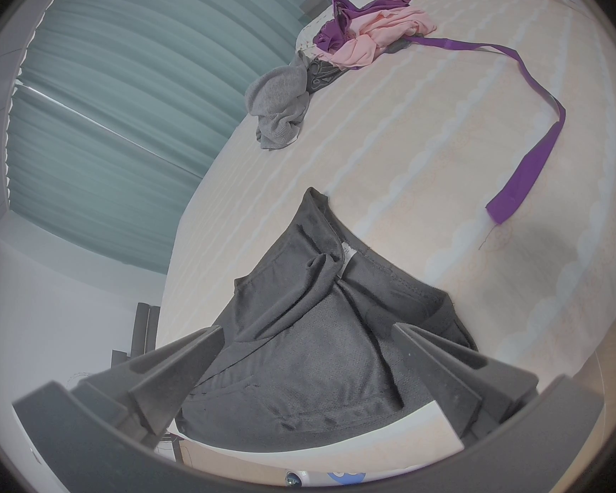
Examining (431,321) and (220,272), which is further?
(220,272)

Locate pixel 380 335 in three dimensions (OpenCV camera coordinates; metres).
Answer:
(0.052, 0.064, 0.122)

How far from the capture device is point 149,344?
1.56 meters

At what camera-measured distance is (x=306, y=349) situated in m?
0.16

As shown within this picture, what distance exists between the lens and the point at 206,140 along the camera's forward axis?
4.138 ft

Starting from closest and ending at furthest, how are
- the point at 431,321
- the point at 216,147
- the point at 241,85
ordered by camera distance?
1. the point at 431,321
2. the point at 241,85
3. the point at 216,147

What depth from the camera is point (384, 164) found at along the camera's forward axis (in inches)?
6.94

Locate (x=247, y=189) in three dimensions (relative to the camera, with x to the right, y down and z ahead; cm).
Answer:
(-14.6, -13.6, 41.5)

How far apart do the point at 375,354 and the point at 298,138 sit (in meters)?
0.36

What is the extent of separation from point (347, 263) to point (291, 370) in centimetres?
11.8

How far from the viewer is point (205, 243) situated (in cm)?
51.9

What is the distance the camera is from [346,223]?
0.620ft

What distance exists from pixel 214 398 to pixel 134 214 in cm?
214.4

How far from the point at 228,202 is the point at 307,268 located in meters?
0.42

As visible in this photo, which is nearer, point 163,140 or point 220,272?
point 220,272

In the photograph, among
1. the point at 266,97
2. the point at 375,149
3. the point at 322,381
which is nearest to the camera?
the point at 322,381

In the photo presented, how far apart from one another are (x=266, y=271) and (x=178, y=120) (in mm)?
1617

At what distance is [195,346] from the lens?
6.4cm

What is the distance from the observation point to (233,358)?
0.760 feet

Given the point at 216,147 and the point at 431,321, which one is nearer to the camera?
the point at 431,321

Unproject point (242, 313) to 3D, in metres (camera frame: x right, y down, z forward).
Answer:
(-0.088, 0.090, 0.232)

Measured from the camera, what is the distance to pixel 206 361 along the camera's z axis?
71mm

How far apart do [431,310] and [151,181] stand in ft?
6.67
